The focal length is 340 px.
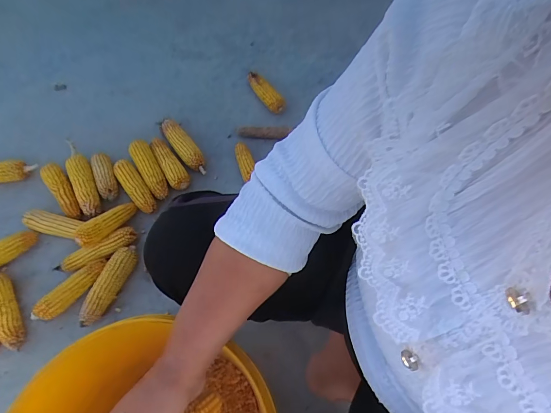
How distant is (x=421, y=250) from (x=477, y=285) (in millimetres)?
38

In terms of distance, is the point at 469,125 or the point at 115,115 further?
the point at 115,115

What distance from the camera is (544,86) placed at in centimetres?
15.9

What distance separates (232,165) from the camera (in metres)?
0.86

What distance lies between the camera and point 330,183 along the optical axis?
0.29 meters

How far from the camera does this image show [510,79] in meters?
0.16

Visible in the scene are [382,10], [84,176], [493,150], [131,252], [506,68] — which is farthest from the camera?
[382,10]

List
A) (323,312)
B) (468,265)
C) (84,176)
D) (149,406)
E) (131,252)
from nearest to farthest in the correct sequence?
(468,265), (149,406), (323,312), (131,252), (84,176)

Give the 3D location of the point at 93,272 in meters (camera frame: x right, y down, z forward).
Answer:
(-0.391, 0.142, 0.731)

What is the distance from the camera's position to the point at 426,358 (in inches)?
9.28

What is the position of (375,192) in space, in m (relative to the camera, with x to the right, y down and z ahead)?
(0.069, -0.010, 0.236)

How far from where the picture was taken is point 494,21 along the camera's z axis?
142mm

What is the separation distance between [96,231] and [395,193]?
2.294 ft

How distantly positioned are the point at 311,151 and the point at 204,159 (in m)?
0.62

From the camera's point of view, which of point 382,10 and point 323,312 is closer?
point 323,312

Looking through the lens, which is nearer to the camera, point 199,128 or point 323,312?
point 323,312

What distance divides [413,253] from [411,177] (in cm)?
5.1

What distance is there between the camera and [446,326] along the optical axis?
222mm

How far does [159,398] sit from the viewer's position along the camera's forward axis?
30.3 cm

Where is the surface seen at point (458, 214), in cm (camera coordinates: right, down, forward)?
(11.4, 0.5, 21.2)

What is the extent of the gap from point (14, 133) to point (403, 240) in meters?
1.16

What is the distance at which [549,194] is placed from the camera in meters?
0.18

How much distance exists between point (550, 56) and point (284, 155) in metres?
0.20
